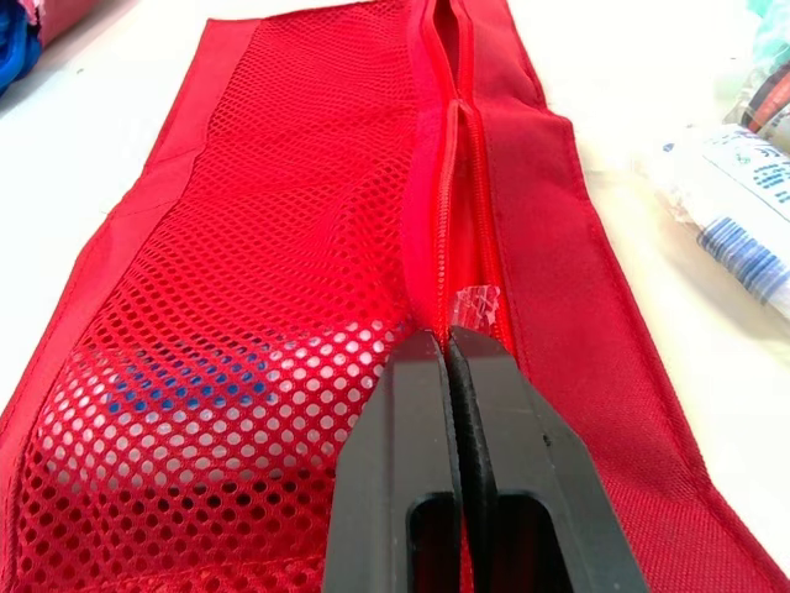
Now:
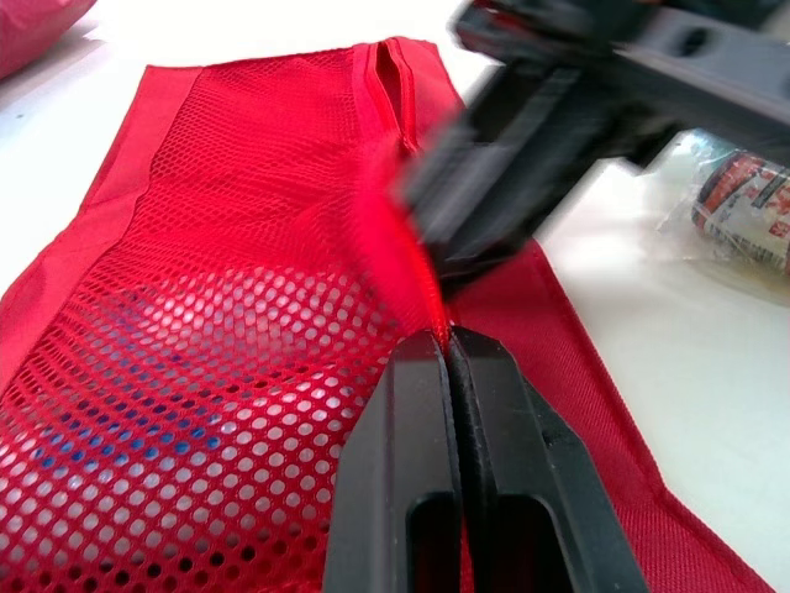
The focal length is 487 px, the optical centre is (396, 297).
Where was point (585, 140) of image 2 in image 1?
moved
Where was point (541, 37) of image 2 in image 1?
out of view
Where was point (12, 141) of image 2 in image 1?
[77, 94]
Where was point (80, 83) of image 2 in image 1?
[130, 36]
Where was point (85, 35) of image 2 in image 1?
out of view
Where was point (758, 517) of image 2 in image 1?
out of view
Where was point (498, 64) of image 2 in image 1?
out of view
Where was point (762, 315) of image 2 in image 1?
out of view
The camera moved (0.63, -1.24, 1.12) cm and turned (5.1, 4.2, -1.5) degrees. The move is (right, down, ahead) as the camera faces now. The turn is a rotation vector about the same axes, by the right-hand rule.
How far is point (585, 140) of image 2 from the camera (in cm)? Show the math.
In image 1: it moved, so can't triangulate
Depth by eye ~ 10.1 cm
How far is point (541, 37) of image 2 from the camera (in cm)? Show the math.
In image 1: out of view, so can't triangulate
Depth by eye ~ 9.3 cm
